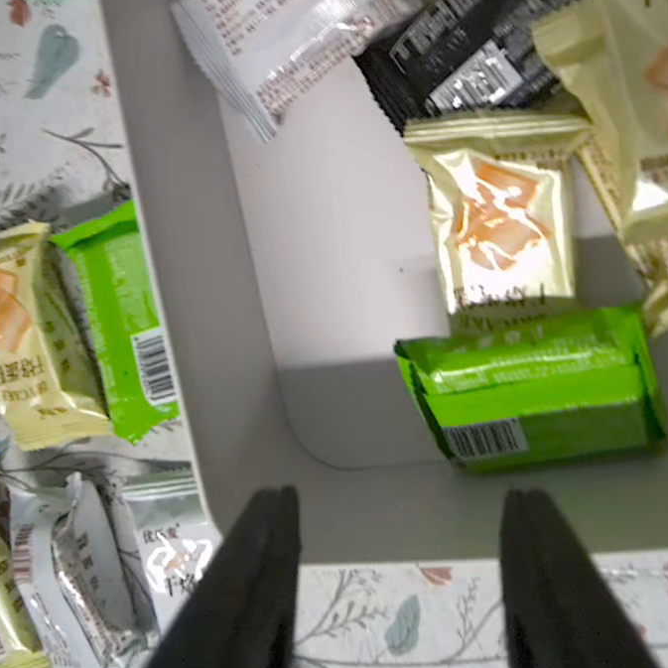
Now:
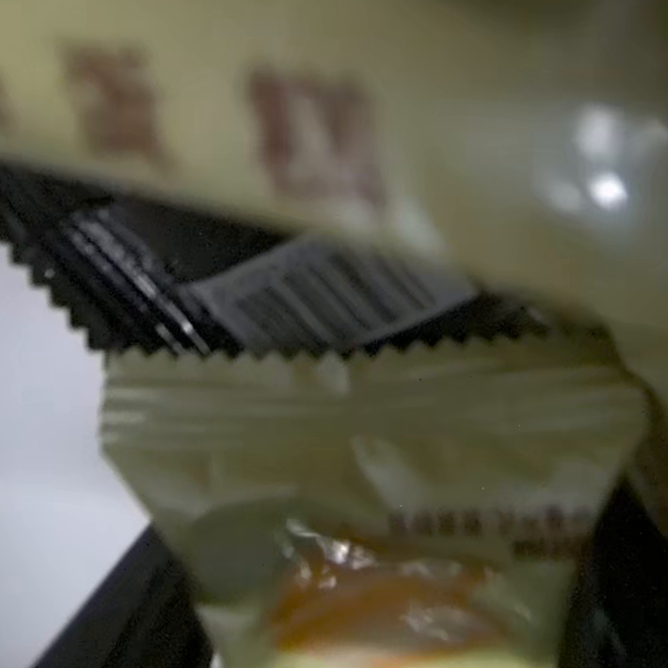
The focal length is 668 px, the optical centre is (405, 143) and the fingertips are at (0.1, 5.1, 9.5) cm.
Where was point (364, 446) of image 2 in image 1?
[490, 137]
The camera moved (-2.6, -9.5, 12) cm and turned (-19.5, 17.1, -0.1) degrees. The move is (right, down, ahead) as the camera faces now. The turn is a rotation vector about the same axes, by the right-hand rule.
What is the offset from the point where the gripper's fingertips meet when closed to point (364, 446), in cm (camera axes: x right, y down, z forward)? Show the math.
Same point in image 1: (490, 137)
Lens distortion: small
With the camera's turn undone = (490, 137) rotated by (19.5, -17.1, 0.1) degrees = (286, -103)
Parallax in y = -103 - 446 = -549 px
Pixels from centre = -103 - 143 = -246 px
Depth = (focal length * move down - pixels from centre * move ahead) / parallax = (668 * (-9.5) - (-246) * 12) / (-549) = (-6346 - (-2952)) / (-549) = -3394 / (-549) = 6.2 cm
Right of the camera: about -0.4 cm
Down from the camera: about 2.6 cm
From the fingertips = (right, down, depth) - fingertips = (-0.4, 2.6, 6.2) - (0.1, 5.1, 9.5) = (-0.5, -2.5, -3.3) cm
Is that point where the fingertips would close? no
